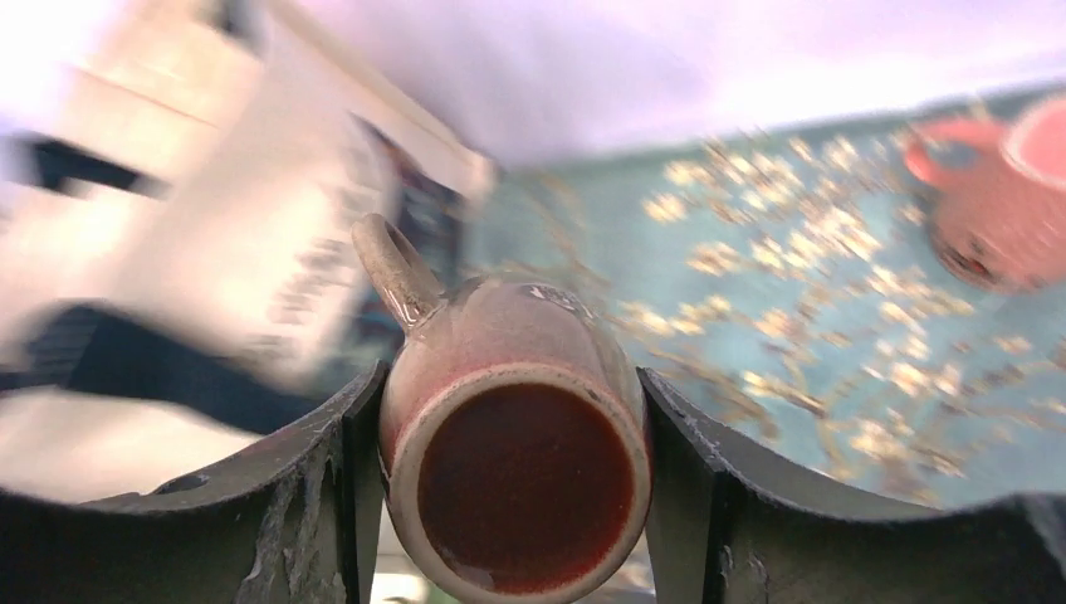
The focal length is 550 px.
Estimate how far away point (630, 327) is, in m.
0.375
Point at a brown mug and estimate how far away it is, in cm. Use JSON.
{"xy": [516, 458], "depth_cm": 9.4}
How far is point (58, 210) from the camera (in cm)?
36.5
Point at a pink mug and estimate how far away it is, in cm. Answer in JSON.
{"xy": [997, 232], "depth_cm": 25.4}
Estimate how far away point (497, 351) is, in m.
0.097
